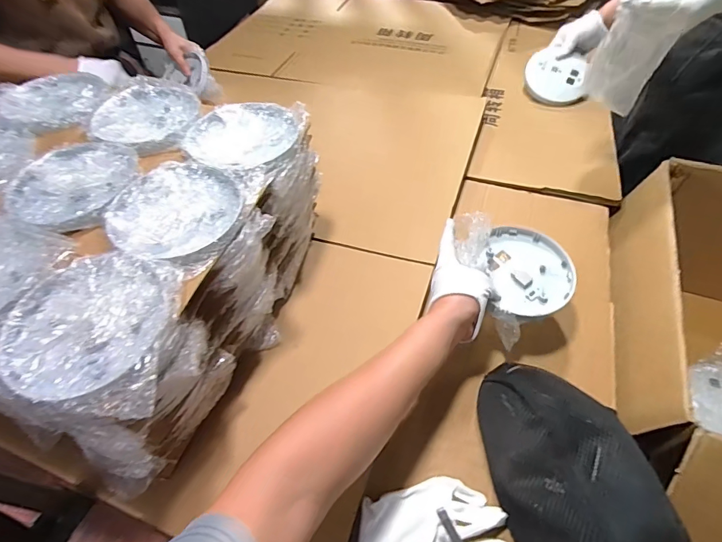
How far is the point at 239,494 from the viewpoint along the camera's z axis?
290mm

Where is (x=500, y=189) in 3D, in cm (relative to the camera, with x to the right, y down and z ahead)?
(24.9, -14.5, 74.1)

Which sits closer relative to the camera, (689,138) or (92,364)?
(92,364)

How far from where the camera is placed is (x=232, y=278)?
42.1 cm

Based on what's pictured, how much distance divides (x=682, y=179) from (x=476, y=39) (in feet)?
1.983

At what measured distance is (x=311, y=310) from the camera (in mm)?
575

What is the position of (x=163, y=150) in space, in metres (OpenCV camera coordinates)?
(-0.239, -0.145, 0.481)

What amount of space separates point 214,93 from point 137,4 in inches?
10.10

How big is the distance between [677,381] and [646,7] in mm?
473

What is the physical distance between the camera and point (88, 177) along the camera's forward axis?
0.445 meters

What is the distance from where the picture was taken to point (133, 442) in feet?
1.161

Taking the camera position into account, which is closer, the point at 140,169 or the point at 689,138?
the point at 140,169

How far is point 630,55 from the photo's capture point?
0.632 meters

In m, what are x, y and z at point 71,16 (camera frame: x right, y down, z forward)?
(-0.558, -0.490, 0.761)

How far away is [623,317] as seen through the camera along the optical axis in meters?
0.567

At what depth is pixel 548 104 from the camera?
2.864 feet

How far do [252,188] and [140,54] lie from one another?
144.2cm

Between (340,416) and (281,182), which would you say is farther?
(281,182)

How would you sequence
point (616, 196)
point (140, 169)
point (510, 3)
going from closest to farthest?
point (140, 169) → point (616, 196) → point (510, 3)

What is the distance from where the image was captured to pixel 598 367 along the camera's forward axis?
21.20 inches

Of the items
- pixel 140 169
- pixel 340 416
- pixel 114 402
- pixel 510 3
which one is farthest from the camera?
pixel 510 3

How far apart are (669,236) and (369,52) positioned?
78.1 centimetres

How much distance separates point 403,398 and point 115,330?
0.266 m
